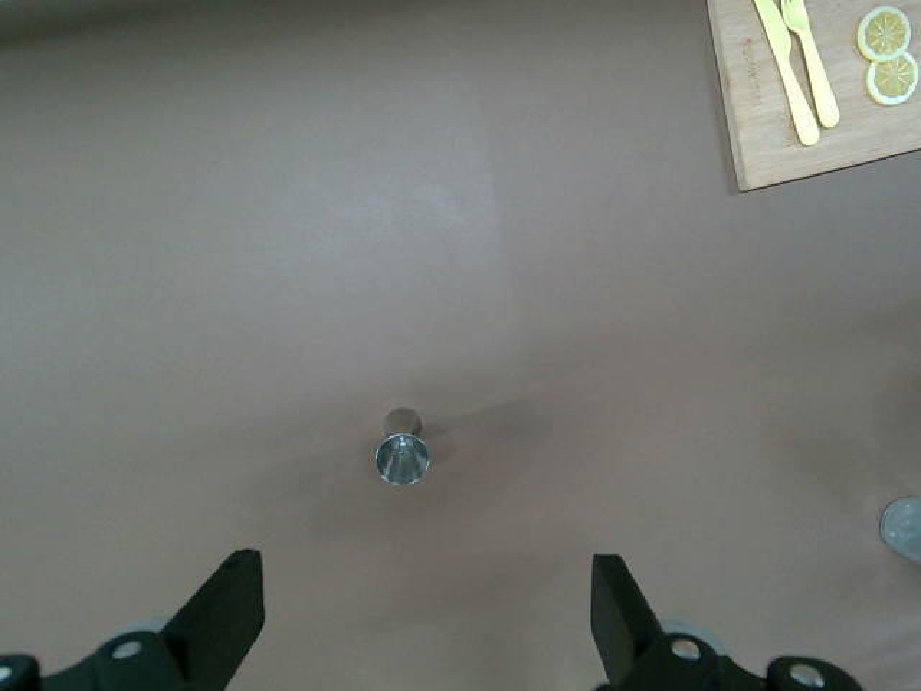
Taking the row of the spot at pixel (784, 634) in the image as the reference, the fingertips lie above it.
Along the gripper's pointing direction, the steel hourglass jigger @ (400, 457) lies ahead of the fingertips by 0.331 meters.
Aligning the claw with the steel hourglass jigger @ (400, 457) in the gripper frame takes 0.048 meters left and 0.062 meters down.
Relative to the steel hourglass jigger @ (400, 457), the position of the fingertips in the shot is lower.
